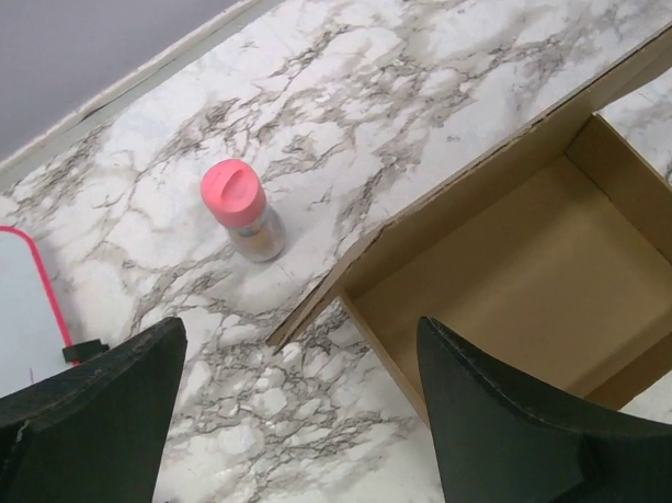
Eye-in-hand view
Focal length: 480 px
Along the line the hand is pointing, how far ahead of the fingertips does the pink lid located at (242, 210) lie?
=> About 16.4 cm along the axis.
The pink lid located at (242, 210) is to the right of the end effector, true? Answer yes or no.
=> No
